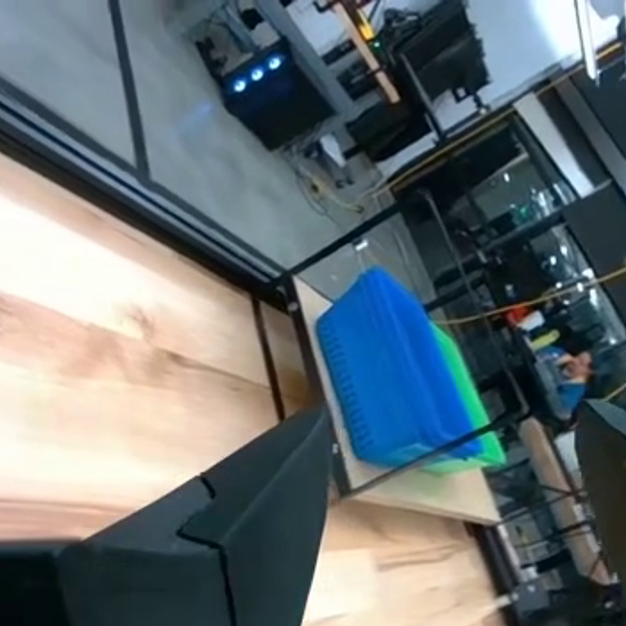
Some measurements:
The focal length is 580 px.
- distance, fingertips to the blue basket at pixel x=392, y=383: 32.0 centimeters
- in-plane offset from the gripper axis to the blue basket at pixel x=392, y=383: left by 1.7 centimeters, down by 13.0 centimeters
